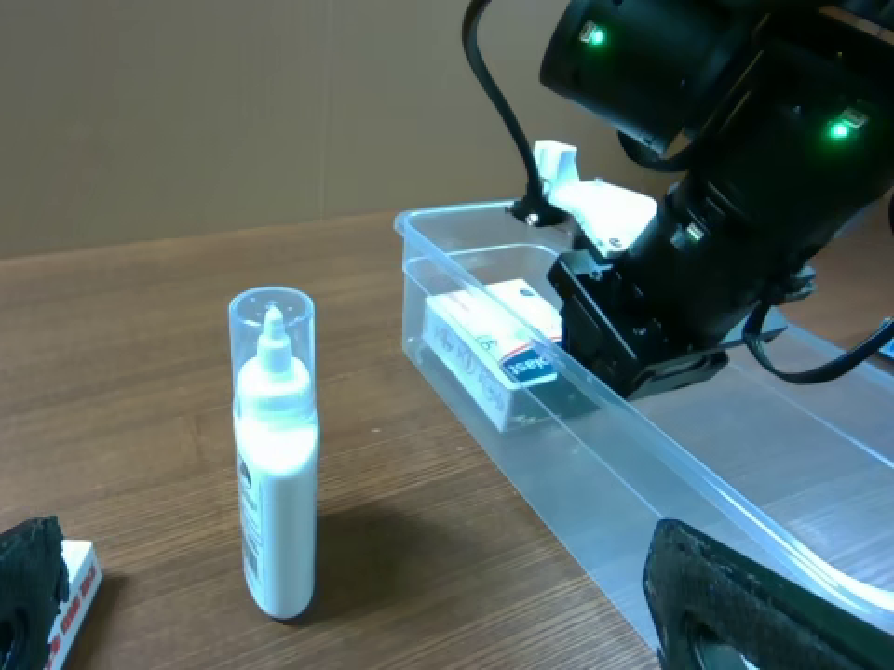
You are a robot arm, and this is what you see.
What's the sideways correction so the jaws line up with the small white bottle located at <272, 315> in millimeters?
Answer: left 28
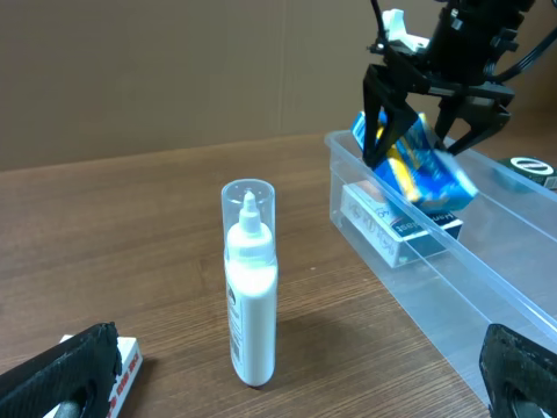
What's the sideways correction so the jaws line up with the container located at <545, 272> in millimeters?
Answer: right 217
